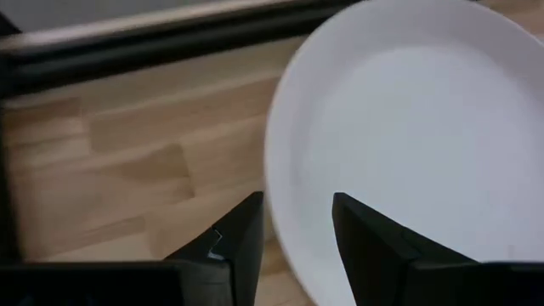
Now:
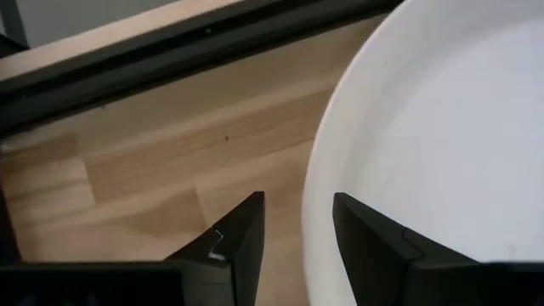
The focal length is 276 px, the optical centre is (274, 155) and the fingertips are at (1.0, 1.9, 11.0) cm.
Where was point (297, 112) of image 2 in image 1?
[254, 93]
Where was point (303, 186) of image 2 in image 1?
[263, 154]
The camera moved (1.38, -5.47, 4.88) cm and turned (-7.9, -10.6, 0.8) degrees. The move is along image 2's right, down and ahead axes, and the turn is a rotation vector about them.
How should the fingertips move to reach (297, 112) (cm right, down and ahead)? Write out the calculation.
In image 1: (254, 93)
Lens distortion: small
Without the rotation = (254, 93) rotated by (7.9, 10.6, -0.8) degrees = (304, 51)
Shift in y = 51 − 112 = -61 px
Pixels from centre = 51 − 155 = -104 px
Depth = (focal length × move down − pixels from centre × move ahead) / shift = (276 × (-5.47) − (-104) × 4.88) / (-61) = (-1509.72 − (-507.52)) / (-61) = -1002.2 / (-61) = 16.4 cm
Right of the camera = (x − centre x) × depth / focal length = (297 − 274) × 16.4 / 276 = 1.4 cm
Down from the camera = (y − centre y) × depth / focal length = (112 − 155) × 16.4 / 276 = -2.6 cm
From the fingertips = (right, down, depth) − fingertips = (1.4, -2.6, 16.4) − (1.0, 1.9, 11.0) = (0.4, -4.5, 5.4) cm
If I closed now, would that point be between the fingertips? no
